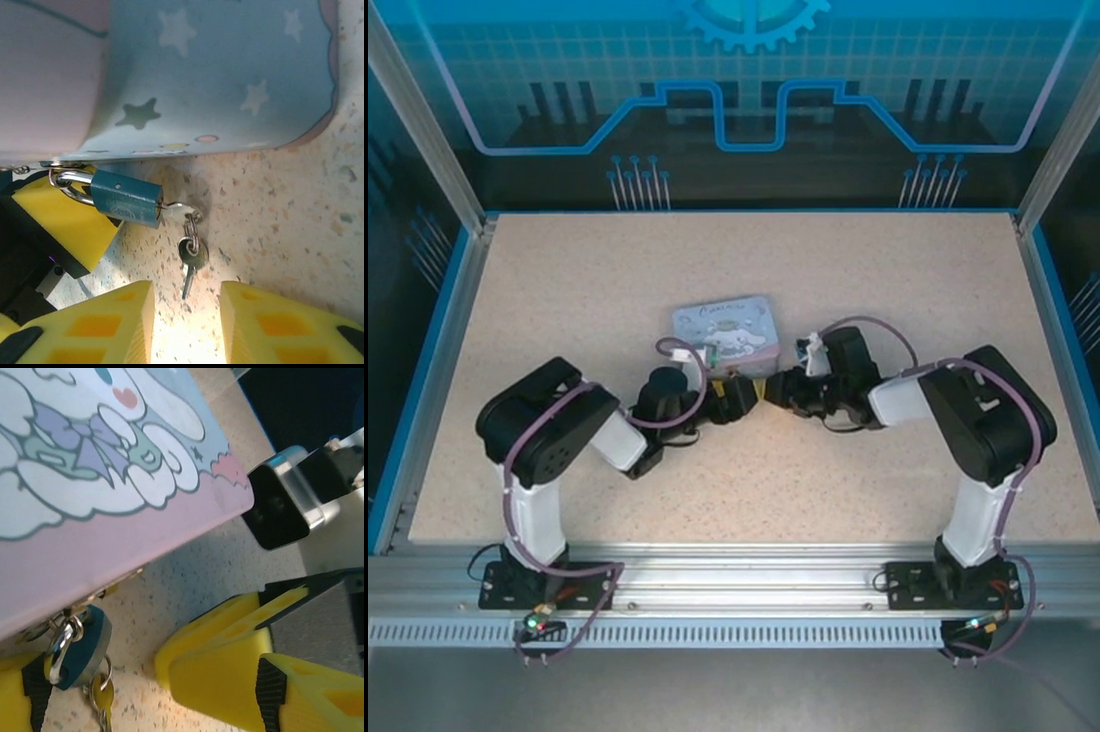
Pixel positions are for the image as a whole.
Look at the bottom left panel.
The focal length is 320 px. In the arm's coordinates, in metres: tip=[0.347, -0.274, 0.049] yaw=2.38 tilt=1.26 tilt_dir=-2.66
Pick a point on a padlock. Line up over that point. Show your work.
Padlock: pixel (81, 639)
Spot straight below the gripper: (72, 693)
Offset right in the image ≈ -0.010 m, after correcting for the viewing angle (in raw pixels, the point is right of the landing spot)
Offset up in the image ≈ 0.012 m
Image right, in the arm's axes = (cos(yaw), sin(yaw)) = (cos(2.38), sin(2.38)) = (-0.724, 0.690)
Image up, in the arm's axes = (-sin(yaw), cos(yaw)) = (-0.690, -0.724)
Move = offset right * image right + offset up * image up = -0.010 * (-0.724, 0.690) + 0.012 * (-0.690, -0.724) = (-0.001, -0.016) m
Goal = tip + move = (0.347, -0.274) + (-0.001, -0.016) = (0.346, -0.290) m
Distance to move = sqrt((-0.001)^2 + (-0.016)^2) = 0.016 m
Lined up to begin with (within 0.02 m)? 0.016 < 0.02, so yes
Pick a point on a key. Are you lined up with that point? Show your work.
Key: pixel (102, 694)
Spot straight below the gripper: (72, 693)
Offset right in the image ≈ 0.012 m
Offset up in the image ≈ 0.002 m
Image right, in the arm's axes = (cos(yaw), sin(yaw)) = (cos(2.38), sin(2.38)) = (-0.724, 0.690)
Image up, in the arm's axes = (-sin(yaw), cos(yaw)) = (-0.690, -0.724)
Move = offset right * image right + offset up * image up = 0.012 * (-0.724, 0.690) + 0.002 * (-0.690, -0.724) = (-0.010, 0.007) m
Goal = tip + move = (0.347, -0.274) + (-0.010, 0.007) = (0.337, -0.267) m
Distance to move = sqrt((-0.010)^2 + 0.007^2) = 0.012 m
Lined up (within 0.02 m)? 0.012 < 0.02, so yes
